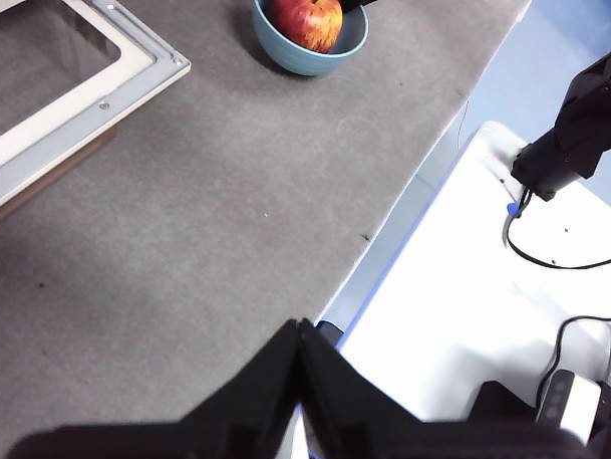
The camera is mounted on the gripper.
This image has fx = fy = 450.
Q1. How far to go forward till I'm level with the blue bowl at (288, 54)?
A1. ~36.7 centimetres

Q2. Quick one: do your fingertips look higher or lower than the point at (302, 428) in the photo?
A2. higher

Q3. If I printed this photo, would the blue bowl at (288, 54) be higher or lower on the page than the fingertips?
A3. higher

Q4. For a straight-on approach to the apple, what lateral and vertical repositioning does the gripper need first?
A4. right by 1.4 centimetres, up by 11.6 centimetres

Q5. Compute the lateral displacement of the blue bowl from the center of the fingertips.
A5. left by 0.9 centimetres

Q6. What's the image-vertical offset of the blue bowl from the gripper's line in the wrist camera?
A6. up by 8.7 centimetres

